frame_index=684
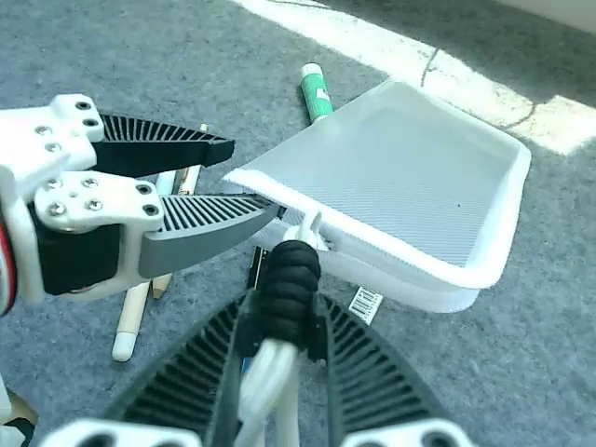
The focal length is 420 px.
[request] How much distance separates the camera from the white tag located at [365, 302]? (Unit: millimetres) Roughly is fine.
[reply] 250
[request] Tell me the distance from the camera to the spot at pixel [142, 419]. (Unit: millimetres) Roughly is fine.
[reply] 78
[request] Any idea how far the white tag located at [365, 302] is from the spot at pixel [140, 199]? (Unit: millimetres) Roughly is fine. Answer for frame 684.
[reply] 151
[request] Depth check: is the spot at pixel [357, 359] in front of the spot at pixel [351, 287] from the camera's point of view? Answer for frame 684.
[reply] Yes
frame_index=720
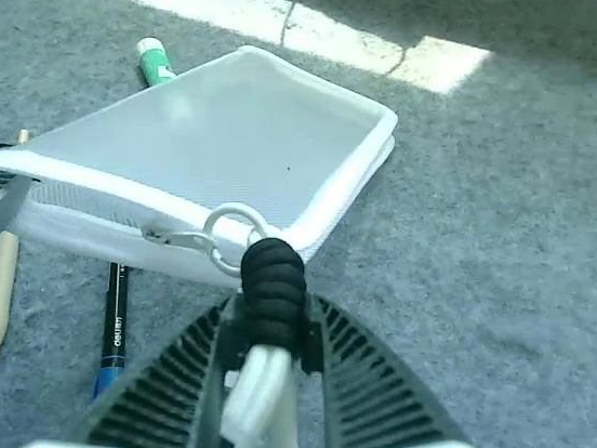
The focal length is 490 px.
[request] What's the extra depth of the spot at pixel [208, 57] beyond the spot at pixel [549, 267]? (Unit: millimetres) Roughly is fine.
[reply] 78
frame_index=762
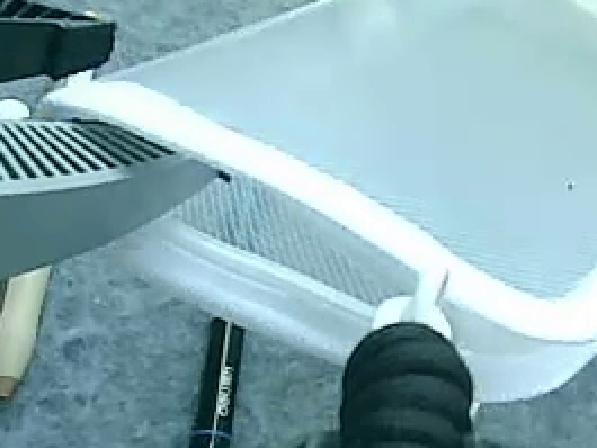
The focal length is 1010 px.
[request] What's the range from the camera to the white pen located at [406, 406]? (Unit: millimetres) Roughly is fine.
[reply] 126
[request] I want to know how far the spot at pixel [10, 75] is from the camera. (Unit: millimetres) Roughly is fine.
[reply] 239
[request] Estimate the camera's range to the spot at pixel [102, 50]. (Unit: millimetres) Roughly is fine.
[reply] 248
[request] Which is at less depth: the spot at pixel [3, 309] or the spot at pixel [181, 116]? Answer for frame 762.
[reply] spot at pixel [181, 116]
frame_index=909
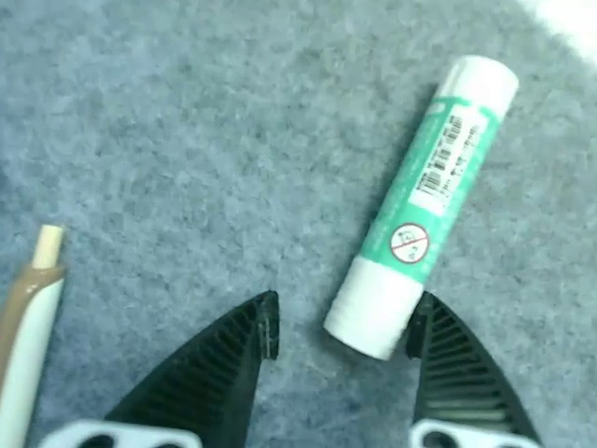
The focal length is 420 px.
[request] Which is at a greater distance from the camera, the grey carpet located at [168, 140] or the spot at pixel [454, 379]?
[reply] grey carpet located at [168, 140]
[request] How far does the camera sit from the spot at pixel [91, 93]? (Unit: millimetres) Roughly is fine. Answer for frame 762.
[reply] 226
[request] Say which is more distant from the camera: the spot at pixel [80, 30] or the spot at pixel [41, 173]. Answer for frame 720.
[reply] spot at pixel [80, 30]
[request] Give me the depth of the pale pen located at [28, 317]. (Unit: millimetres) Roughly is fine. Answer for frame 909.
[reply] 110
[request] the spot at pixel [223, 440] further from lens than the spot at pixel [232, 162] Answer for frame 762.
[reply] Yes
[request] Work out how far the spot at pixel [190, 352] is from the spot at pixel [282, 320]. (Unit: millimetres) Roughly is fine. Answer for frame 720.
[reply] 25
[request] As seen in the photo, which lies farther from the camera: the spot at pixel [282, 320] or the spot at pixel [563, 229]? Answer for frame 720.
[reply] spot at pixel [563, 229]
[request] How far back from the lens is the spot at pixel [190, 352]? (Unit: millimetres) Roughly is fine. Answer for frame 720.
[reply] 104
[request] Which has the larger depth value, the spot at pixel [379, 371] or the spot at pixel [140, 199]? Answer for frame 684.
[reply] spot at pixel [140, 199]
